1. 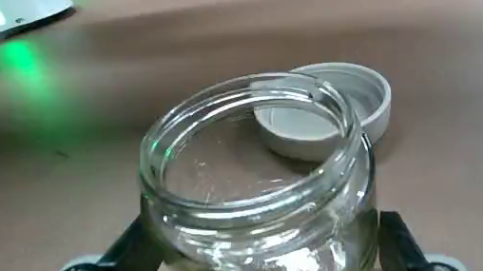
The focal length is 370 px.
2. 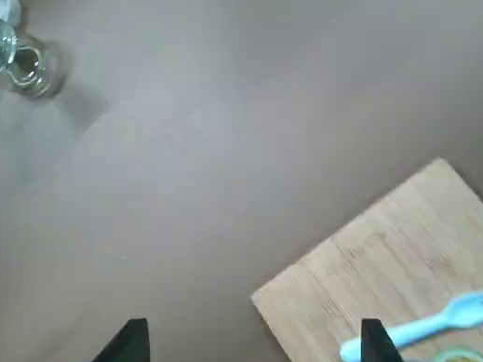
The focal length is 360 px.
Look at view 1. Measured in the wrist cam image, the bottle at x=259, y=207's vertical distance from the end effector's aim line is 2.3 centimeters up.
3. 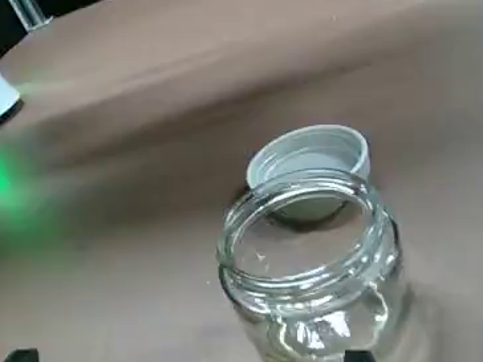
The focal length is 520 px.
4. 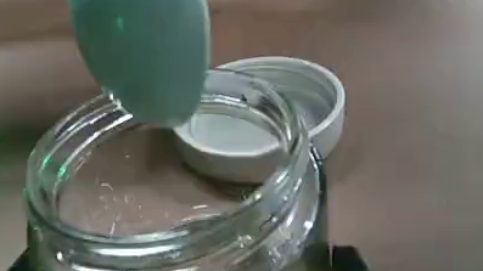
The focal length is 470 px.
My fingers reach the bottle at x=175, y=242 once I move 0.2 centimeters left, 2.2 centimeters up and 4.1 centimeters back.
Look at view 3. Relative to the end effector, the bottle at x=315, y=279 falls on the right.
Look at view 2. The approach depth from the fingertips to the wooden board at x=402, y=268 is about 18.5 centimeters.
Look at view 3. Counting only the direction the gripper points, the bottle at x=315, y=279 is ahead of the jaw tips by 8.0 centimeters.
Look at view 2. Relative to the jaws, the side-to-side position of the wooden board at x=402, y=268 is 12.7 centimeters right.
